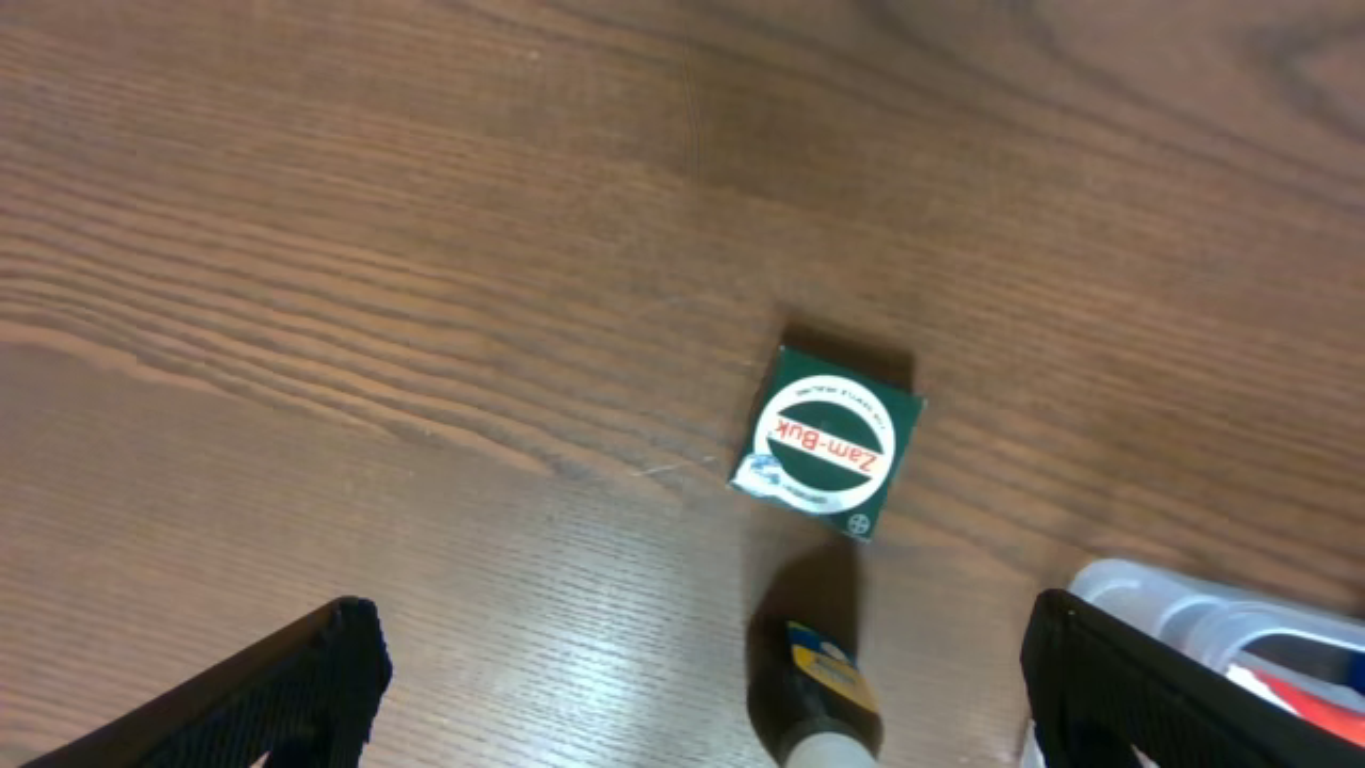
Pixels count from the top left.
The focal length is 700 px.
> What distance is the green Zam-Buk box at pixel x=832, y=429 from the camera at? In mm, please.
281 millimetres
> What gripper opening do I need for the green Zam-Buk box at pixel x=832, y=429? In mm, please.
59 millimetres
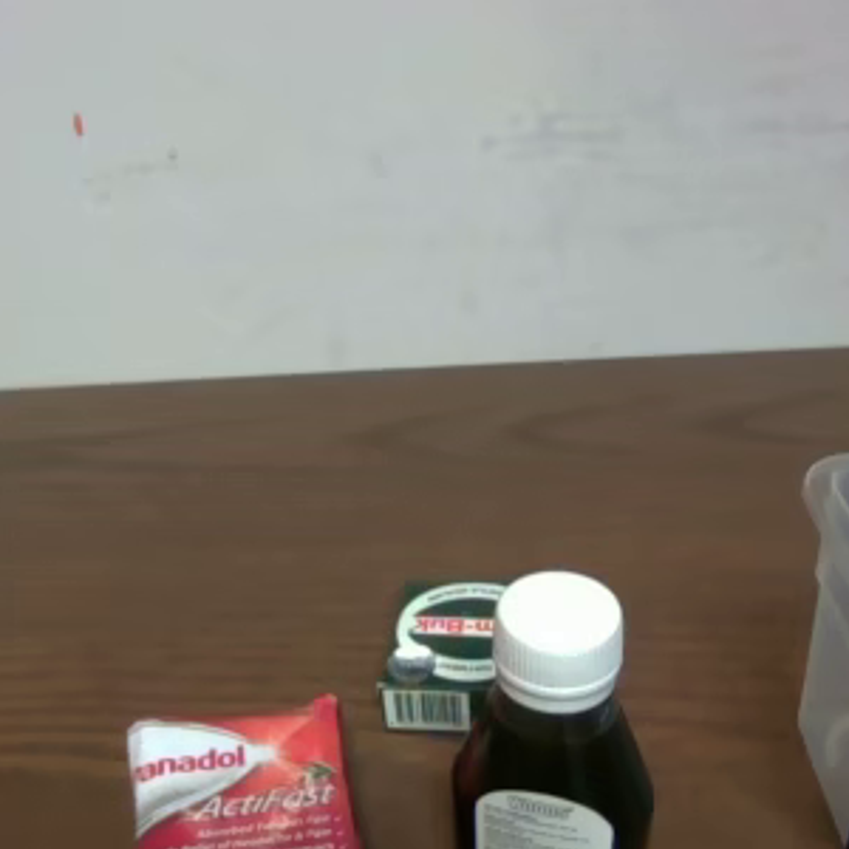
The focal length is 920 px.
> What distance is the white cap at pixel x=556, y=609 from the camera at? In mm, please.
214 millimetres
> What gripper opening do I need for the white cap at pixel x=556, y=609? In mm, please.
29 millimetres
